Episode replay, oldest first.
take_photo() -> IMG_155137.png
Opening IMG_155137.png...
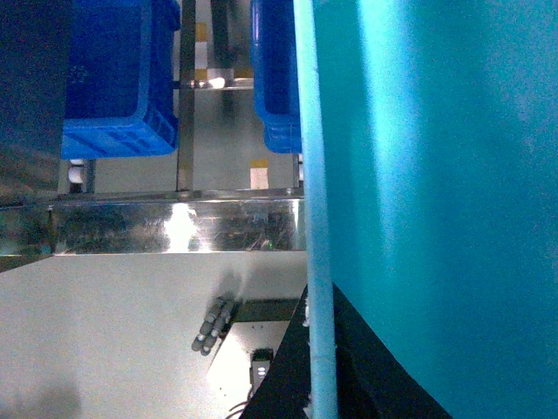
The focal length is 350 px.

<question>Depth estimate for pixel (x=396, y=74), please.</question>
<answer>It's roughly 167mm from the lens.</answer>
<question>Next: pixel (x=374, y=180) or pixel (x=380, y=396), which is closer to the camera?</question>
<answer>Pixel (x=380, y=396).</answer>
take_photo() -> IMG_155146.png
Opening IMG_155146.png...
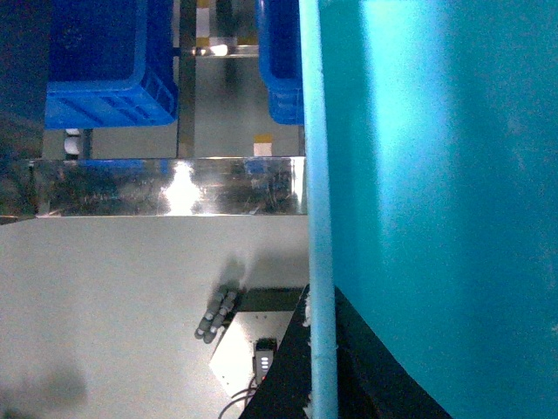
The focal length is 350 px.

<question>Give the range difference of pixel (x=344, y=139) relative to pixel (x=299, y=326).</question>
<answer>88mm more distance.</answer>
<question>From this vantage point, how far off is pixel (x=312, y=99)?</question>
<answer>That's 70mm.</answer>
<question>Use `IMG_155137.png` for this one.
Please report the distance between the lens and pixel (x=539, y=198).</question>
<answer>Roughly 163mm.</answer>
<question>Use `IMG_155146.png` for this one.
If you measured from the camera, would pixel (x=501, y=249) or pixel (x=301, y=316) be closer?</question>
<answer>Pixel (x=301, y=316), I think.</answer>
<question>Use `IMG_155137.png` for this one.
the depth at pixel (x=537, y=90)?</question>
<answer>The depth is 167mm.</answer>
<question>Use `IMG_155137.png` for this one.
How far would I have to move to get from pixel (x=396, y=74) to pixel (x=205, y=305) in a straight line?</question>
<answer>961mm or so.</answer>
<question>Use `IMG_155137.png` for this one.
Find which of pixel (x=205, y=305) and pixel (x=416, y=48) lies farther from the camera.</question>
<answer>Probably pixel (x=205, y=305).</answer>
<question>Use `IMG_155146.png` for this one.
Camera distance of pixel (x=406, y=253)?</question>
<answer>Roughly 161mm.</answer>
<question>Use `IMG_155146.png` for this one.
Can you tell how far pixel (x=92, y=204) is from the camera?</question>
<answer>224mm, roughly.</answer>
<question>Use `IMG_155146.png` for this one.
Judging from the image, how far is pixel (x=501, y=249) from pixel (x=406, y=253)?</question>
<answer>I'd say 46mm.</answer>
